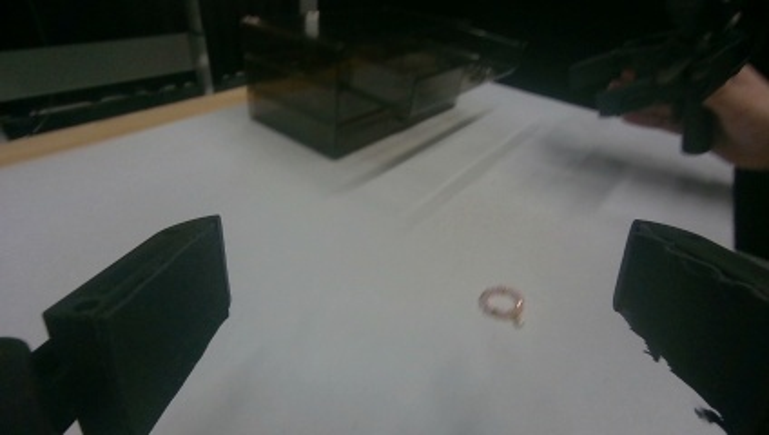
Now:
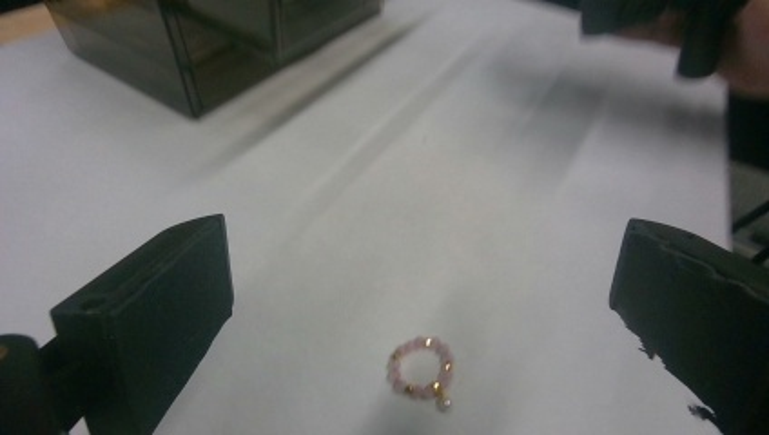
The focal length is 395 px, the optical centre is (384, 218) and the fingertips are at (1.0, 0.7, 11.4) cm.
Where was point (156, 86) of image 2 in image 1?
[313, 136]
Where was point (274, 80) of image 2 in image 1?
[384, 142]
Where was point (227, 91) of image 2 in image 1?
[356, 144]
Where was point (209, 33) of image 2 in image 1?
[360, 103]
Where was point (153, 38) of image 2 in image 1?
[323, 105]
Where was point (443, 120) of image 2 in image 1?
[506, 172]
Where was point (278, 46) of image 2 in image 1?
[412, 109]
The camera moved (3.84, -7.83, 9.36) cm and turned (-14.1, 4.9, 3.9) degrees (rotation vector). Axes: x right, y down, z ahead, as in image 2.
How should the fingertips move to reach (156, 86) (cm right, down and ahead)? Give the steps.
In image 1: (313, 136)
Lens distortion: small
Corrected for the turn = (313, 136) rotated by (14.1, -4.9, -3.9) degrees = (260, 31)
Disparity in x = 260 - 156 = 104 px
Pixels from centre = 260 - 384 = -124 px
Depth = (focal length × move right - pixels from centre × move ahead) / disparity = (395 × 3.84 - (-124) × 9.36) / 104 = (1516.8 - (-1160.64)) / 104 = 2677.44 / 104 = 25.7 cm
Right of the camera = (x - centre x) × depth / focal length = (156 - 384) × 25.7 / 395 = -14.8 cm
Down from the camera = (y - centre y) × depth / focal length = (86 - 218) × 25.7 / 395 = -8.6 cm
Offset = (right, down, depth) - fingertips = (-14.8, -8.6, 25.7) - (1.0, 0.7, 11.4) = (-15.8, -9.3, 14.3) cm
Would closing now pinch that exact spot? no
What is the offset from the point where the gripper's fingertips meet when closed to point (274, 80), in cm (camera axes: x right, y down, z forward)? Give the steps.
In image 1: (384, 142)
Lens distortion: small
Corrected for the turn = (384, 142) rotated by (14.1, -4.9, -3.9) degrees = (339, 35)
Disparity in x = 339 - 274 = 65 px
Pixels from centre = 339 - 384 = -45 px
Depth = (focal length × move right - pixels from centre × move ahead) / disparity = (395 × 3.84 - (-45) × 9.36) / 65 = (1516.8 - (-421.2)) / 65 = 1938 / 65 = 29.8 cm
Right of the camera = (x - centre x) × depth / focal length = (274 - 384) × 29.8 / 395 = -8.3 cm
Down from the camera = (y - centre y) × depth / focal length = (80 - 218) × 29.8 / 395 = -10.4 cm
Offset = (right, down, depth) - fingertips = (-8.3, -10.4, 29.8) - (1.0, 0.7, 11.4) = (-9.3, -11.1, 18.4) cm
Would closing now pinch that exact spot? no
